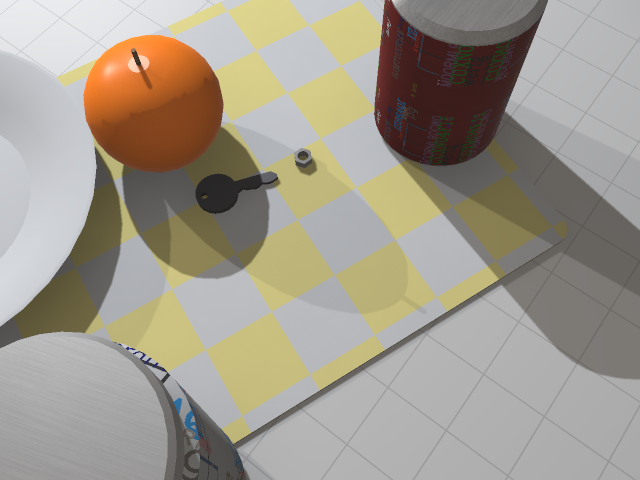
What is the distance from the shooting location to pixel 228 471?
0.840 feet

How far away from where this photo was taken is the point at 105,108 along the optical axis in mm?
335

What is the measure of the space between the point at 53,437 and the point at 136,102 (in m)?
0.193

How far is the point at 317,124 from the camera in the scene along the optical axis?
400 mm

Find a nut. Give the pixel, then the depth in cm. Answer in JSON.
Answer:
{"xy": [300, 154], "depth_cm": 38.9}

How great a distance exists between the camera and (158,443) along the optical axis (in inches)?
7.15

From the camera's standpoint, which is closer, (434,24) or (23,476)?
(23,476)

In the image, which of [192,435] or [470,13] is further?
[470,13]

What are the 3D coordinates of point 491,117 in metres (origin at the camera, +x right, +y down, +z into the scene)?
(0.090, -0.065, 0.350)

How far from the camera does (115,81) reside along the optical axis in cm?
33.3

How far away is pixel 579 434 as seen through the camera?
0.324 metres

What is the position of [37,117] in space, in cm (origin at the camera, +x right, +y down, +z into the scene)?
(-16.6, -7.2, 39.0)

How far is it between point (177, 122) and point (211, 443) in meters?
0.174

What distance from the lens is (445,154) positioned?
1.214ft

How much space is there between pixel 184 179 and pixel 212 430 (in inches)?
7.18

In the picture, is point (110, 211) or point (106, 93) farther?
point (110, 211)

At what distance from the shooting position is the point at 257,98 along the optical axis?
0.409 meters

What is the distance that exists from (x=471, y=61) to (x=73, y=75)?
0.254 m
